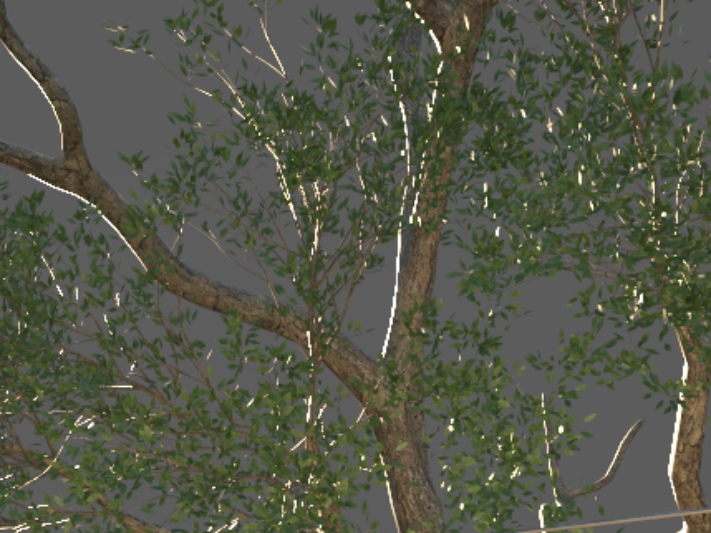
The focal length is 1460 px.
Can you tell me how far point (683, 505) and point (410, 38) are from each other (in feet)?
20.1

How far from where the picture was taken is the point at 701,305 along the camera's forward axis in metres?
6.47

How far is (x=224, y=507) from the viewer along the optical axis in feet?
24.1

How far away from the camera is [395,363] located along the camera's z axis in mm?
7282

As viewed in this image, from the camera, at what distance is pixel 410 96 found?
7260 millimetres

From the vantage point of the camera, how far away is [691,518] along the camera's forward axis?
9571 millimetres

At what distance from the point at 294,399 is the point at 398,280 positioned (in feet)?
16.5

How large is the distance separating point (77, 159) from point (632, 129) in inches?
202

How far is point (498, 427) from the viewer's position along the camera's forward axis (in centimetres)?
716

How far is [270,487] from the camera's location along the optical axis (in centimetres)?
697

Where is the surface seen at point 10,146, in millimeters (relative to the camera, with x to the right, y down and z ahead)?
(-2643, -914, 11420)

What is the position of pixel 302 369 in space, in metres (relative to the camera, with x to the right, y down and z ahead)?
(-0.27, 0.53, 7.39)

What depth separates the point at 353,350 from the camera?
1228 cm

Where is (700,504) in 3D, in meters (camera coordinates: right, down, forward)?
(2.26, 1.56, 9.48)

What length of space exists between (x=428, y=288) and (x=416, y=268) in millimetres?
201

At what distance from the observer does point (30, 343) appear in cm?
765

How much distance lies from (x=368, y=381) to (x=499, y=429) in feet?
17.0
